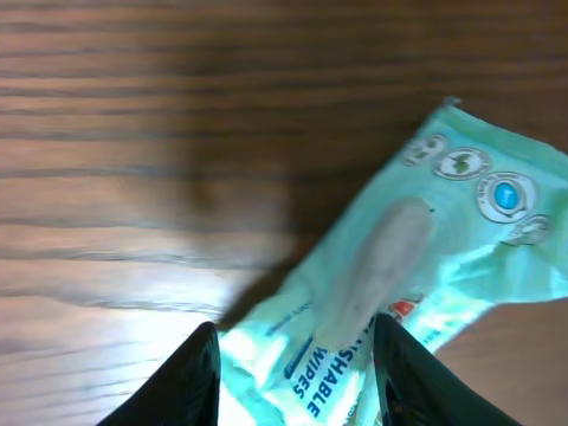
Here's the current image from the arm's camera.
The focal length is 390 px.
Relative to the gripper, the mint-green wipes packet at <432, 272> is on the right.
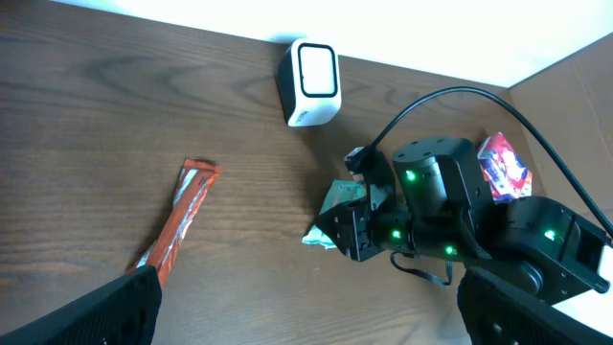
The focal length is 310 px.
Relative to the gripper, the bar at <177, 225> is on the left.
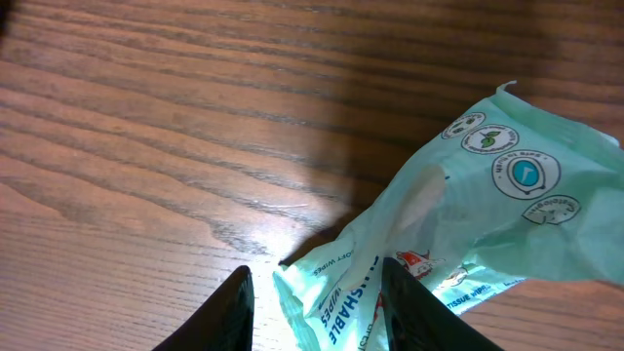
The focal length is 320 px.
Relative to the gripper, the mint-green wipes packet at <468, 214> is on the right.
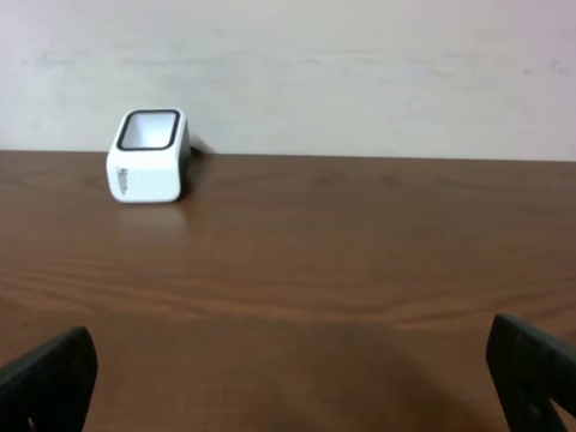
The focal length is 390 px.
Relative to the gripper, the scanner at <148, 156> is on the left.
